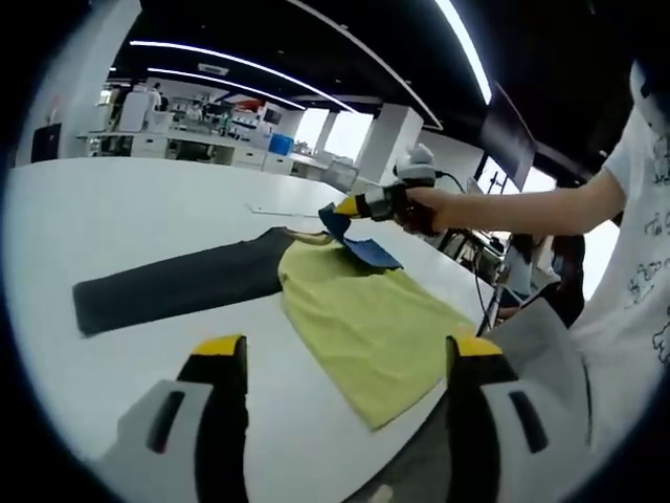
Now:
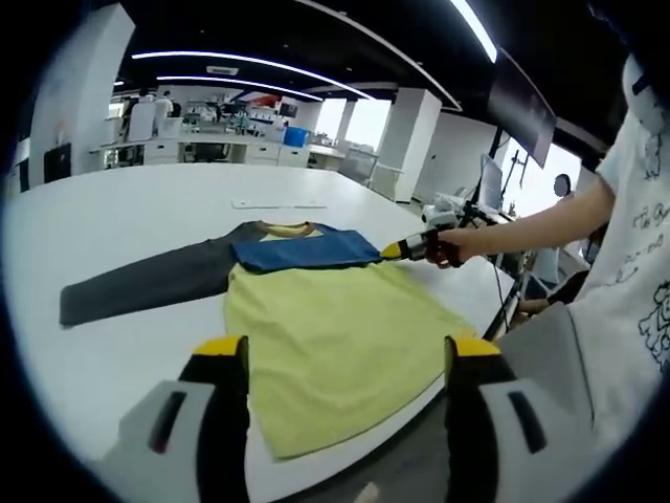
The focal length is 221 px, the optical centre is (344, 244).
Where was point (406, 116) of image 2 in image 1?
[388, 132]
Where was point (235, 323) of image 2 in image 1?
[299, 320]
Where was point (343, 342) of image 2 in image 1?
[388, 331]
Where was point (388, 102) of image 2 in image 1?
[371, 116]
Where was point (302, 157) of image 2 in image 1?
[286, 165]
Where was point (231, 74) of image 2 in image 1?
[221, 74]
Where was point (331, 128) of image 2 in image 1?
[311, 138]
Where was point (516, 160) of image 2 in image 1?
[495, 181]
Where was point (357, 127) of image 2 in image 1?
[337, 138]
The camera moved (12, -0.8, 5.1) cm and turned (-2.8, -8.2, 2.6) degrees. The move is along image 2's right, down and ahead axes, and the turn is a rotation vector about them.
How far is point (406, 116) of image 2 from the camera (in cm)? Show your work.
In image 1: (388, 132)
Lens distortion: too large to triangulate
Depth by eye ~ 400.3 cm
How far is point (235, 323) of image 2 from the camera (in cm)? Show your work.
In image 1: (299, 320)
Lens distortion: too large to triangulate
Depth by eye ~ 23.5 cm
